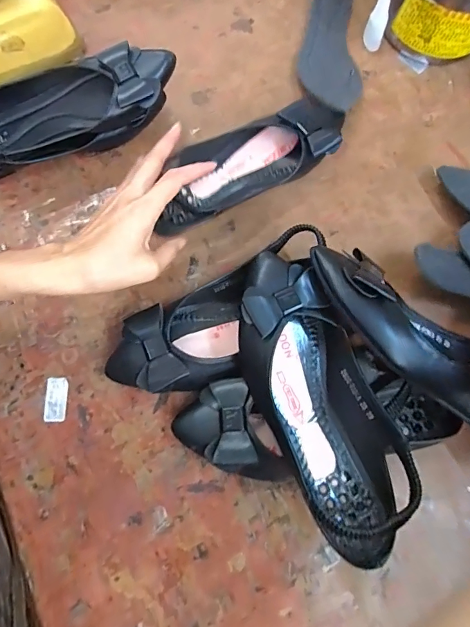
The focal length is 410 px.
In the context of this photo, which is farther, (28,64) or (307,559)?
(28,64)

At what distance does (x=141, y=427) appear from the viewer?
414 mm

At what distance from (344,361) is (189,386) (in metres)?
0.146

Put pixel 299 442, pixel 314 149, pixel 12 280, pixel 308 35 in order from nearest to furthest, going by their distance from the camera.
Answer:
1. pixel 12 280
2. pixel 299 442
3. pixel 314 149
4. pixel 308 35

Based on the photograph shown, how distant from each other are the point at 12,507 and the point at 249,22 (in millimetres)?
623

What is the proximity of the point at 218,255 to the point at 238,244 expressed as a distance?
0.026 metres

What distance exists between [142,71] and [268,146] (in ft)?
0.533

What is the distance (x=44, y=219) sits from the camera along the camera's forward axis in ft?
1.473

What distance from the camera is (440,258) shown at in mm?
419

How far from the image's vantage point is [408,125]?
1.589 ft

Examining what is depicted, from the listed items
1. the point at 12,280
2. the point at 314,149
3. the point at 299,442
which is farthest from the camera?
the point at 314,149

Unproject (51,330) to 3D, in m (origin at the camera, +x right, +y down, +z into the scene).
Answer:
(-0.190, 0.014, 0.427)

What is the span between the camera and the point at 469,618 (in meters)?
0.258

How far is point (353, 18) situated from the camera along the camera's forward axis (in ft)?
1.778

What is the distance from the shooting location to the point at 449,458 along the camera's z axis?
1.412ft

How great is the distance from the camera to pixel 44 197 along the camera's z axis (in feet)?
1.477

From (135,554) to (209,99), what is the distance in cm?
48.9

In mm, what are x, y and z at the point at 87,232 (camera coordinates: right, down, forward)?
(-123, -69, 330)

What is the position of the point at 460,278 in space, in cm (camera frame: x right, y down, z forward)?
(22.8, -3.9, 42.0)

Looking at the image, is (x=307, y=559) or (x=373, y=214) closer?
(x=307, y=559)

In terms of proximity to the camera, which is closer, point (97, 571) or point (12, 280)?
point (12, 280)

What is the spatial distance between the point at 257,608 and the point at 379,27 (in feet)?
2.083

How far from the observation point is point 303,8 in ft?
1.661
